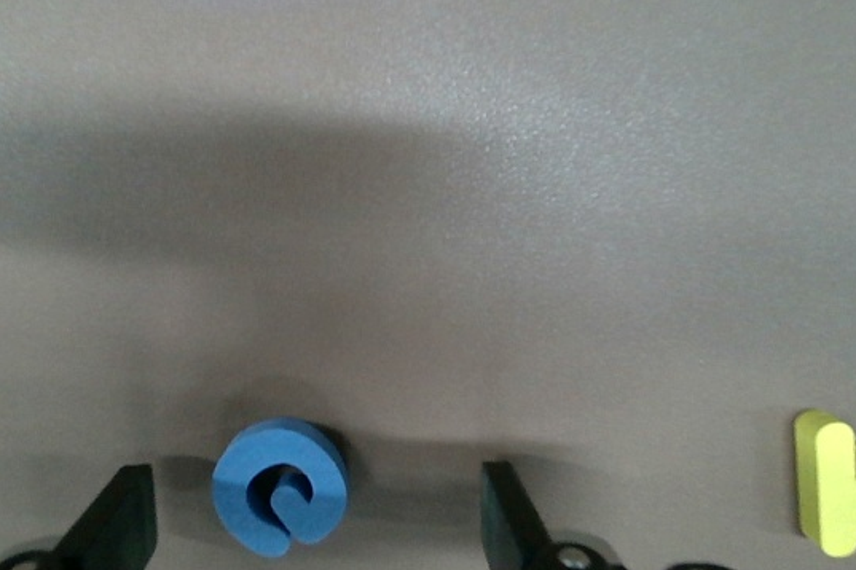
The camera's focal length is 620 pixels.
1. Work out how far the yellow letter at (829, 481) is from the camera's viewpoint. Answer in a sentence.
It's roughly 14.1 cm from the lens.
2. How wide should I open the fingers to get around the blue curled letter at (279, 484)? Answer in a sentence.
I'd estimate 3.3 cm.
3. How distant is the blue curled letter at (279, 484) from the yellow letter at (829, 481)? Tell me briefly.
Around 12.8 cm.
4. Let me know the depth of the blue curled letter at (279, 484). Answer in a sentence.
I'd estimate 14.6 cm.
